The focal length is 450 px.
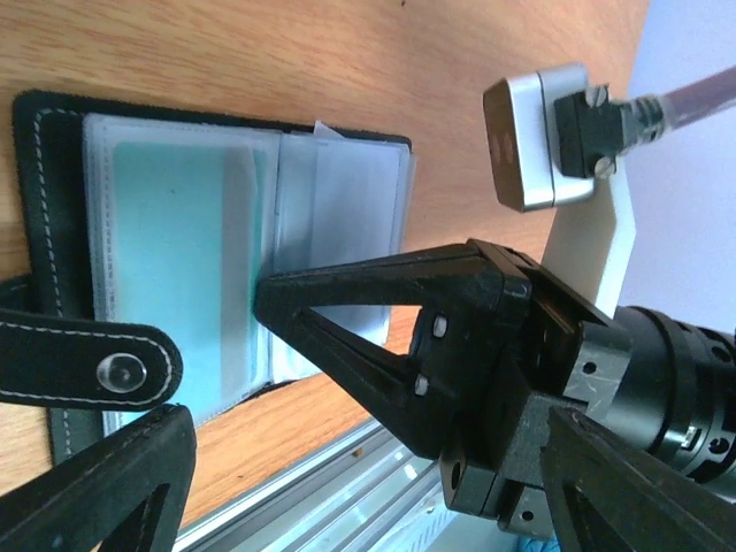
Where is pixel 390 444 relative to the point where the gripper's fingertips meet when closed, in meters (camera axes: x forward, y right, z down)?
(0.201, 0.017, 0.079)

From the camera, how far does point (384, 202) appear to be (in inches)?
7.71

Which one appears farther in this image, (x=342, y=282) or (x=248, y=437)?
(x=248, y=437)

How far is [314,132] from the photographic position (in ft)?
0.537

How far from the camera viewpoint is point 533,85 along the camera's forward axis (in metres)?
0.128

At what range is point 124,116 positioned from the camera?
0.115m

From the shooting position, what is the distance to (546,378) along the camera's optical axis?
4.64 inches

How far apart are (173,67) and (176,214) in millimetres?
40

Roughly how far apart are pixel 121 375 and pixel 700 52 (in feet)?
2.320

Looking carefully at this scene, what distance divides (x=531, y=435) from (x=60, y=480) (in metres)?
0.100

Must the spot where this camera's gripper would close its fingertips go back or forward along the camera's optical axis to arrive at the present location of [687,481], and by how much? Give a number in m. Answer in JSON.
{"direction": "back", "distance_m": 0.032}

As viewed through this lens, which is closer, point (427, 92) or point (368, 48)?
point (368, 48)

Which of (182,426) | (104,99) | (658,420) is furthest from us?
(658,420)

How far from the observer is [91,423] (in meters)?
0.123

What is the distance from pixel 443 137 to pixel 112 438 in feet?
0.700

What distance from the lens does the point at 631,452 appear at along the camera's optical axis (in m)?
0.072

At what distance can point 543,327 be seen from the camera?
12.7 centimetres

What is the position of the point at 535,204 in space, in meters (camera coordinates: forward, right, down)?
(0.137, 0.052, -0.021)

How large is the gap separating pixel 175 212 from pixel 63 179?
0.088 feet

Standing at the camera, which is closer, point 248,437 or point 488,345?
point 488,345

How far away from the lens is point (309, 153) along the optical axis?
0.523ft

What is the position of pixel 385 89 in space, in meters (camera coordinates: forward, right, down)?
(0.195, 0.009, -0.080)

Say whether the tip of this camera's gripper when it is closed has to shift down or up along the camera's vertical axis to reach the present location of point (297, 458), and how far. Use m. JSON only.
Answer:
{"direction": "down", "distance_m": 0.054}

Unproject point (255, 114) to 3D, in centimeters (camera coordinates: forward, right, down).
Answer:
(14.7, -3.6, -5.2)

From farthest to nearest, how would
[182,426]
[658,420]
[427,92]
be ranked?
[427,92]
[658,420]
[182,426]

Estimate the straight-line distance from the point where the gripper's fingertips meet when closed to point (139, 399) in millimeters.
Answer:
50
